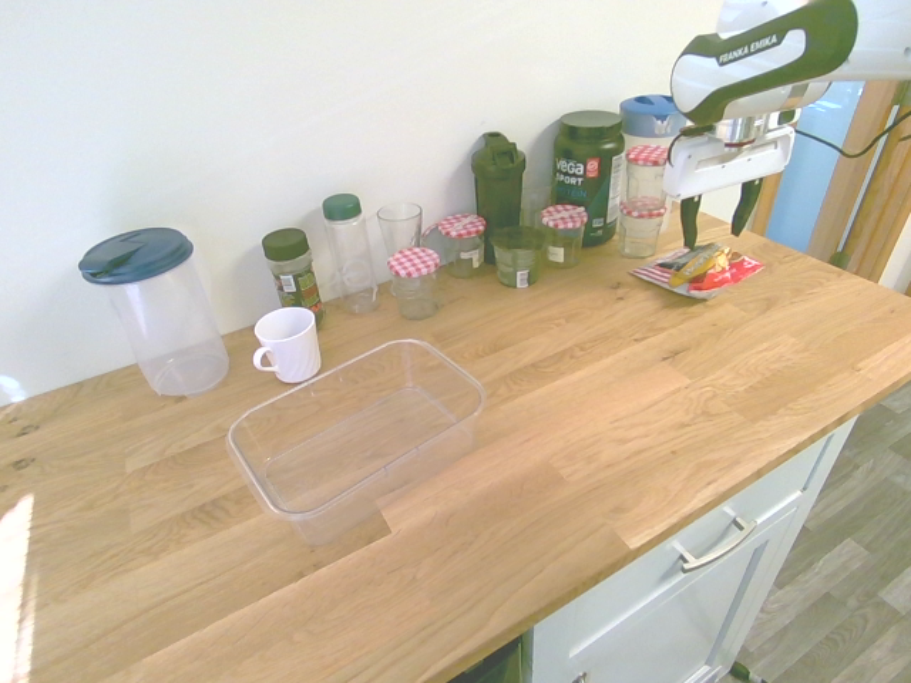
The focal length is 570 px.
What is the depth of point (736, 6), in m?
0.684
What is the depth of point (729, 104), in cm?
63.3
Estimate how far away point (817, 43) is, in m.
0.487
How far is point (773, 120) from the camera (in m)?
0.763
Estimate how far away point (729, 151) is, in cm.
79.7
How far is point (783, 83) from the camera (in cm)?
53.9
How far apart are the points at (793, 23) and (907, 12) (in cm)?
8.9
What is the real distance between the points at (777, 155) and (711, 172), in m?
0.112
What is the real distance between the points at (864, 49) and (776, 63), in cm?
7.7
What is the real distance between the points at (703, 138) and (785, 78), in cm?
25.7
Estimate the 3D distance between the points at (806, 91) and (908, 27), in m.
0.214
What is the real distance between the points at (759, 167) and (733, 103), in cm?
23.5
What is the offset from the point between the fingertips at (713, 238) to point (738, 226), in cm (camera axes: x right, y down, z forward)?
3.8, -1.8, -0.2
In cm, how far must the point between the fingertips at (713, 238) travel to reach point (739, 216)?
4.8
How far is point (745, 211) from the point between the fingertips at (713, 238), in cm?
5.8
